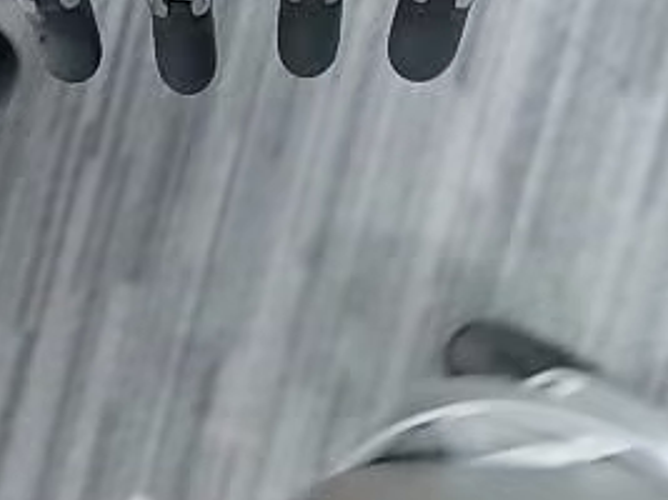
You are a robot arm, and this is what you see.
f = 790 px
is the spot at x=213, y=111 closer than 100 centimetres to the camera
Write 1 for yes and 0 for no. 1
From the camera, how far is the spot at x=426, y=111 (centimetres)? 62.4 centimetres
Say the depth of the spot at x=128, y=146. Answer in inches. 24.7 inches
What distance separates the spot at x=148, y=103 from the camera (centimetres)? 62.9 centimetres
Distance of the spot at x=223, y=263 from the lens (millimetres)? 619 millimetres
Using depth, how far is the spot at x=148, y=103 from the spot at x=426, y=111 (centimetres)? 21.6 centimetres
